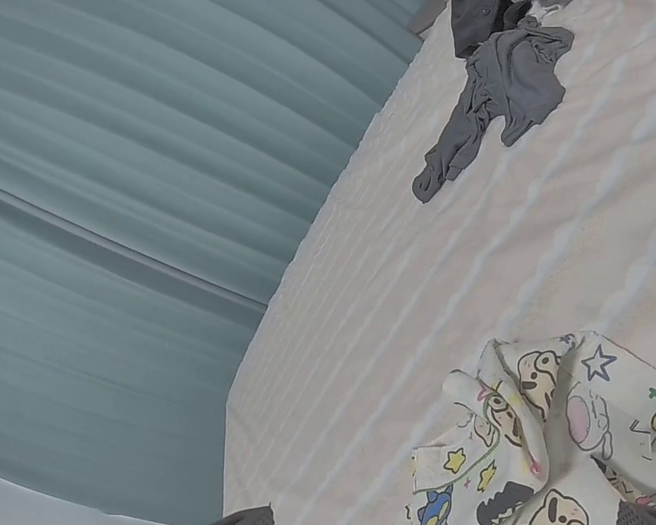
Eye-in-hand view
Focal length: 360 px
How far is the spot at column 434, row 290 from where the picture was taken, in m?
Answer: 0.406 metres
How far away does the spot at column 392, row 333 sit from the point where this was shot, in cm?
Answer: 45.4 centimetres
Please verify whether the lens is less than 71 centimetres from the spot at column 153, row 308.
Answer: nope
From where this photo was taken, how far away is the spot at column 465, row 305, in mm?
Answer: 340 millimetres
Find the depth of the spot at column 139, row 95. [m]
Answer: 1.343 metres
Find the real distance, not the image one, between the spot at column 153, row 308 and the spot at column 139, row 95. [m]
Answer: 0.849 metres
